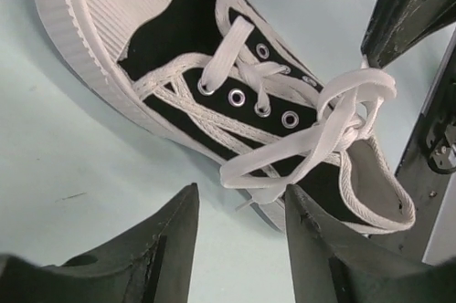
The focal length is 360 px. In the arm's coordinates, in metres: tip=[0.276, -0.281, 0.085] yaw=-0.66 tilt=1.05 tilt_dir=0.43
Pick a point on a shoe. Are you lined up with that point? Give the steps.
Shoe: at (151, 24)
Going straight down, the gripper lands at: (159, 180)
Offset right in the image: about -0.023 m
Offset up in the image: about 0.074 m
Image right, in the arm's axes = (cos(yaw), sin(yaw)) = (cos(-0.66), sin(-0.66)) = (0.790, -0.613)
Image up, in the arm's axes = (-sin(yaw), cos(yaw)) = (0.613, 0.790)
Move = offset right * image right + offset up * image up = -0.023 * (0.790, -0.613) + 0.074 * (0.613, 0.790) = (0.027, 0.073) m
New position = tip + move = (0.276, -0.281) + (0.027, 0.073) = (0.303, -0.208) m
Length of the move = sqrt(0.027^2 + 0.073^2) = 0.078 m
Lined up (within 0.02 m)? 0.078 >= 0.02, so no
